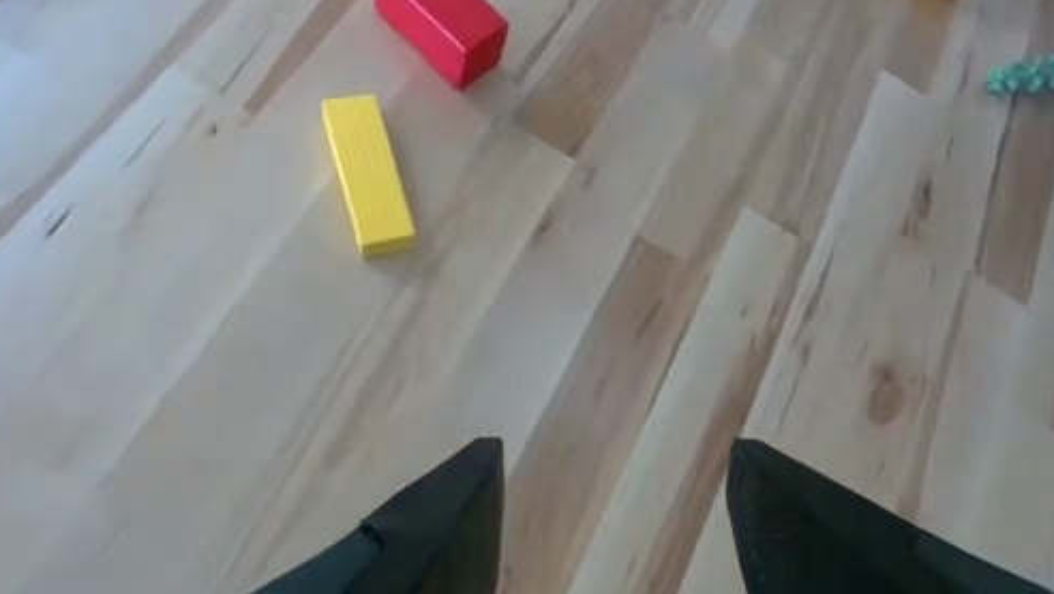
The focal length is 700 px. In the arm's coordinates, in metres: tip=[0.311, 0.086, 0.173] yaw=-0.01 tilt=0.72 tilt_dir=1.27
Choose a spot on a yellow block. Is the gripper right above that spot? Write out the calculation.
Yellow block: at (371, 185)
Spot straight below the gripper: (479, 549)
Gap right in the picture ≈ -0.056 m
Gap up in the picture ≈ 0.153 m
Picture right, in the arm's axes = (cos(yaw), sin(yaw)) = (cos(-0.01), sin(-0.01)) = (1.000, -0.010)
Picture up, in the arm's axes = (-sin(yaw), cos(yaw)) = (0.010, 1.000)
Move = gap right * picture right + gap up * picture up = -0.056 * (1.000, -0.010) + 0.153 * (0.010, 1.000) = (-0.054, 0.154) m
Goal = tip + move = (0.311, 0.086) + (-0.054, 0.154) = (0.257, 0.240) m
Distance to move = sqrt((-0.054)^2 + 0.154^2) = 0.163 m
Lined up (within 0.02 m)? 0.163 >= 0.02, so no
